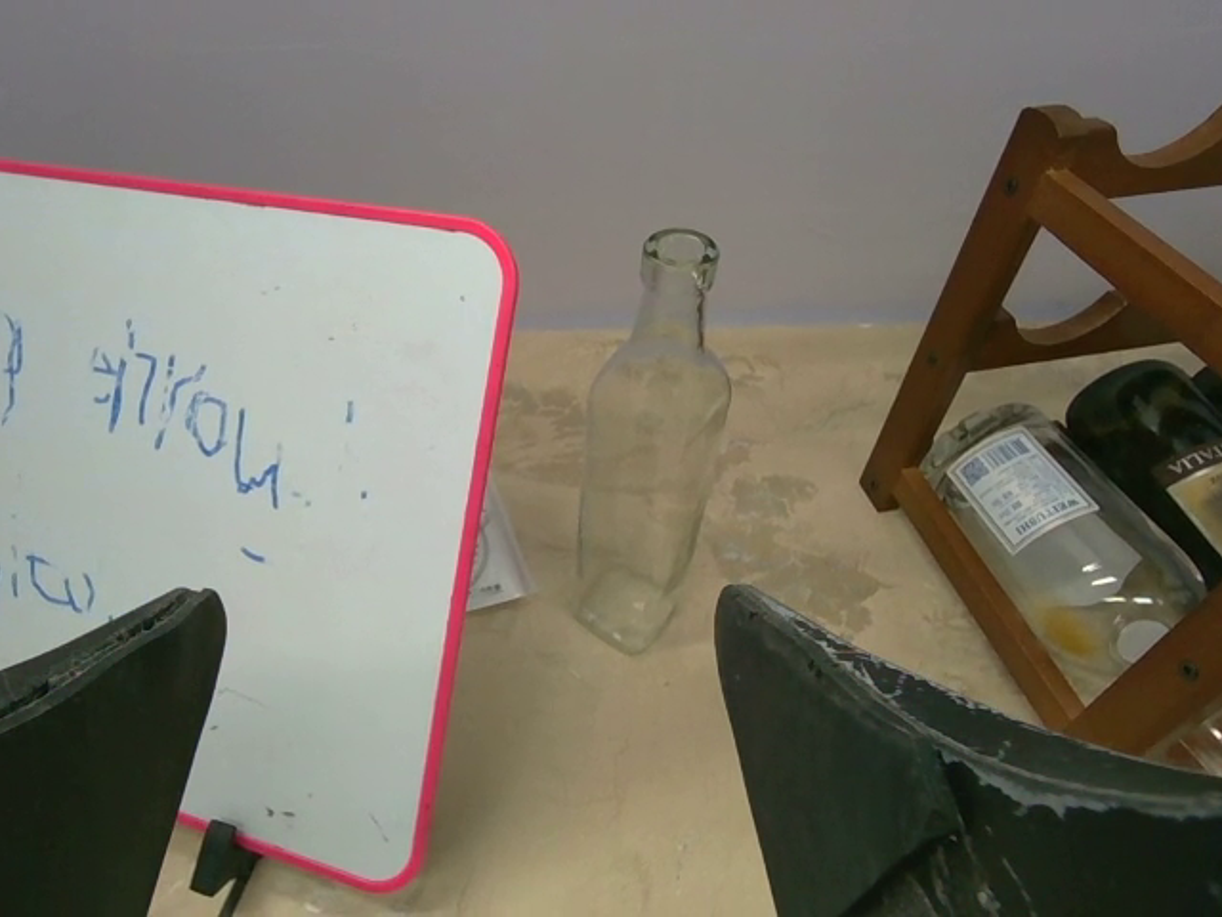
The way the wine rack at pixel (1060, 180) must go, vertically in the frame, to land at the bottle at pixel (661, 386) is down.
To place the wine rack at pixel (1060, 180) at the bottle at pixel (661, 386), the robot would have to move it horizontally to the left in the image.
